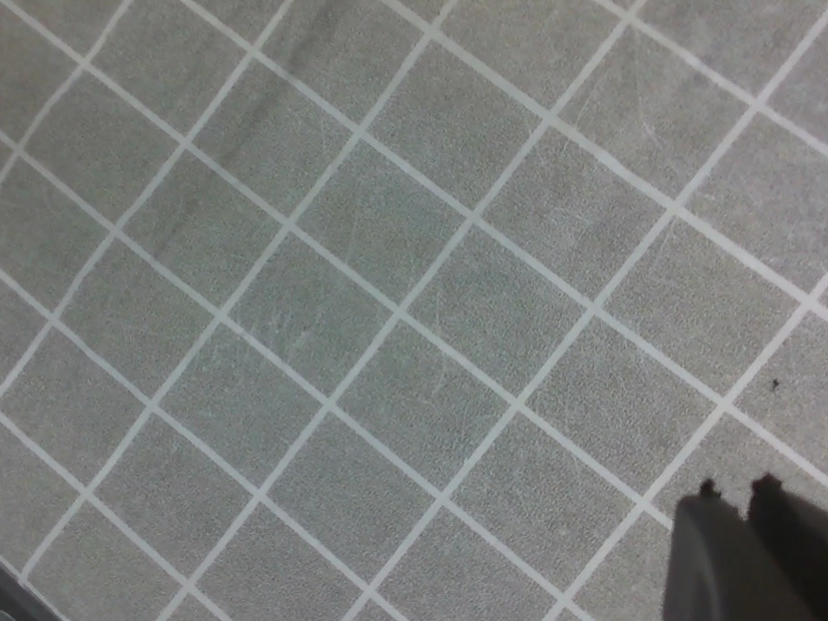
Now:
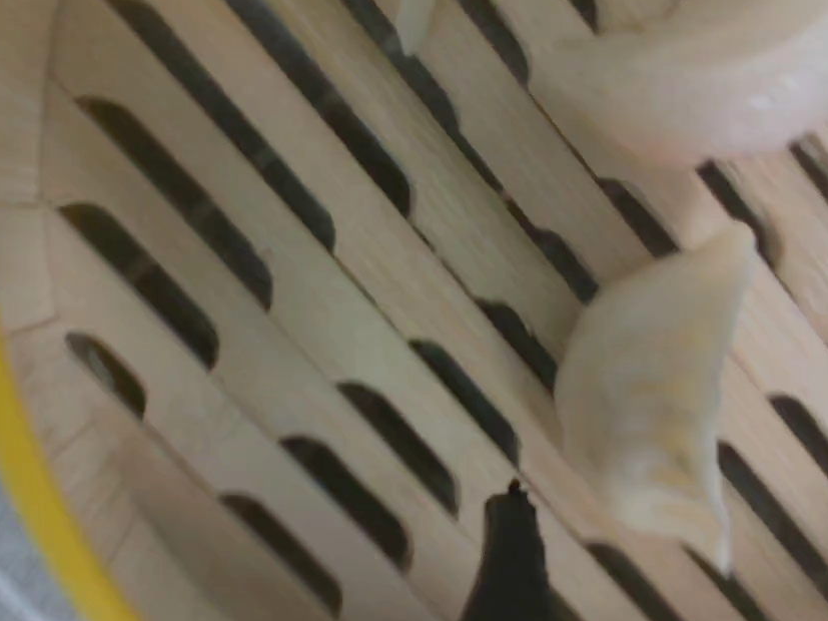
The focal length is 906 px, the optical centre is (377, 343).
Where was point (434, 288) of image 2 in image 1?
out of view
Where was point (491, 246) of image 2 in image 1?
out of view
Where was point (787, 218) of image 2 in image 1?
out of view
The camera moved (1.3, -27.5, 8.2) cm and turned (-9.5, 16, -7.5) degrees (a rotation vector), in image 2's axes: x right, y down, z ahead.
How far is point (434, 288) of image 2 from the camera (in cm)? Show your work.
Same point in image 1: out of view, so can't triangulate
Depth ≈ 15.7 cm
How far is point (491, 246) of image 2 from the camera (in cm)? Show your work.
Same point in image 1: out of view, so can't triangulate
Depth ≈ 15.7 cm
